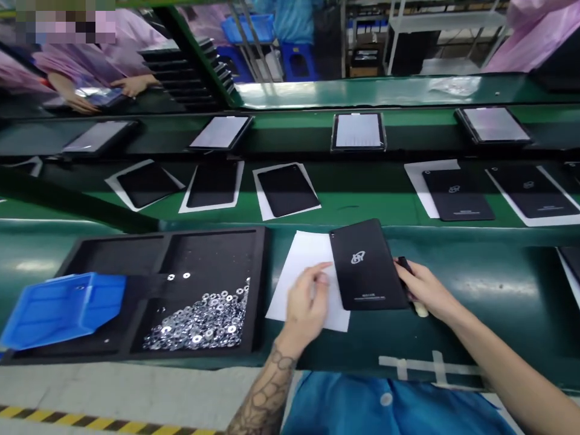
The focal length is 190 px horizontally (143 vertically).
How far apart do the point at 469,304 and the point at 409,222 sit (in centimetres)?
23.7

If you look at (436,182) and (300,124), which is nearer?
(436,182)

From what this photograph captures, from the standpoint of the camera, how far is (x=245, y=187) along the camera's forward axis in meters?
0.582

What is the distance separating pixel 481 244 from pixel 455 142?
1.340 ft

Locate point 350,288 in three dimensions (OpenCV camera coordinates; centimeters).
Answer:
(11.3, 17.8, 34.2)

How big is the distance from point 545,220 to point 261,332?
2.235 ft

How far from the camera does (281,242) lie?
1.465ft

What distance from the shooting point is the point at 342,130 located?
58.2cm

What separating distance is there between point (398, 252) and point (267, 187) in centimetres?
40.6

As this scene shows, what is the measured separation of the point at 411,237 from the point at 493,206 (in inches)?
9.66

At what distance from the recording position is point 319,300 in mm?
288

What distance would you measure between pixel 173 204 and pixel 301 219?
1.254 feet

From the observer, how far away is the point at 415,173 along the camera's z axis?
0.461m

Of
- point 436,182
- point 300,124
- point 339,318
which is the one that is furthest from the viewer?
point 300,124

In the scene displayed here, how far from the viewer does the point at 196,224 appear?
1.747ft

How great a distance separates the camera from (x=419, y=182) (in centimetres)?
44.4

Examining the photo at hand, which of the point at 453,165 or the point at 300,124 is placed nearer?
the point at 453,165

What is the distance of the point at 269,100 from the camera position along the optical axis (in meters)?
1.929

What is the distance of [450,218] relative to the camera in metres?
0.376

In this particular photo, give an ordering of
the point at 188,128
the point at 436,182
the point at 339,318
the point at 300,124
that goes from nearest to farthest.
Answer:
the point at 339,318, the point at 436,182, the point at 300,124, the point at 188,128

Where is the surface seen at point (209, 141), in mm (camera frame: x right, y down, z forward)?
(-466, -607, 1278)

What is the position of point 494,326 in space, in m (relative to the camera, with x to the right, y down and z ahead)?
(0.363, 0.263, 0.266)
